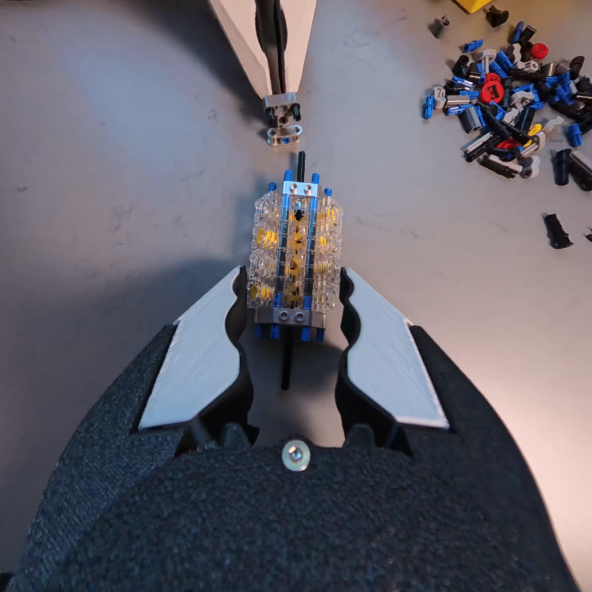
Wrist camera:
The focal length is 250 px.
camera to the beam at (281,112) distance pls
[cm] 15.7 cm
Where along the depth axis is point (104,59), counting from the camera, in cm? 18.0 cm
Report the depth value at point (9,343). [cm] 14.5 cm
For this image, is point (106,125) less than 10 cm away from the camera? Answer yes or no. no
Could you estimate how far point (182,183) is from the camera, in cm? 16.6 cm
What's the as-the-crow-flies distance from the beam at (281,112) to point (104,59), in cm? 14.3 cm
